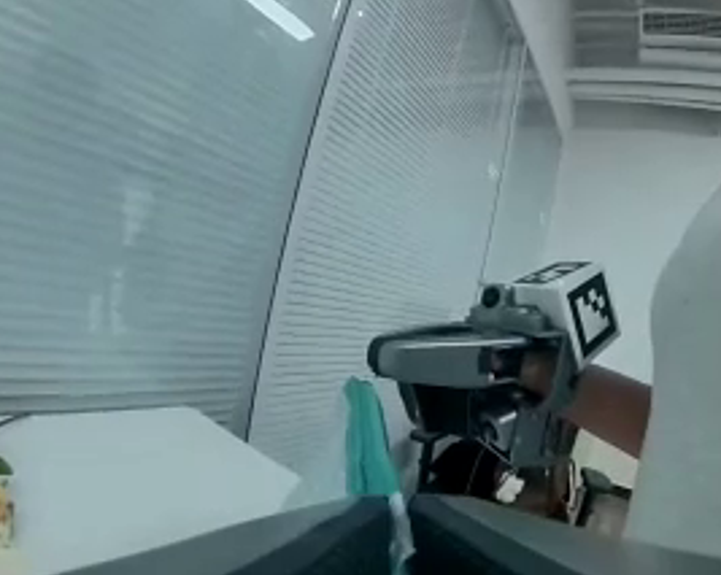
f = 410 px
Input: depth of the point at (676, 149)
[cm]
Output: The depth is 223.7cm.
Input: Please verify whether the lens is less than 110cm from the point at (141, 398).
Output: yes
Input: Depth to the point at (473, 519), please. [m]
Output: 0.084m.
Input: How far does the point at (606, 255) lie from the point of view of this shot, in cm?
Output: About 236.0cm from the camera.
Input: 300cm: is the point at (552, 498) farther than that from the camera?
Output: no
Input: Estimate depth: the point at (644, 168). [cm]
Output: Estimated at 233.5cm.
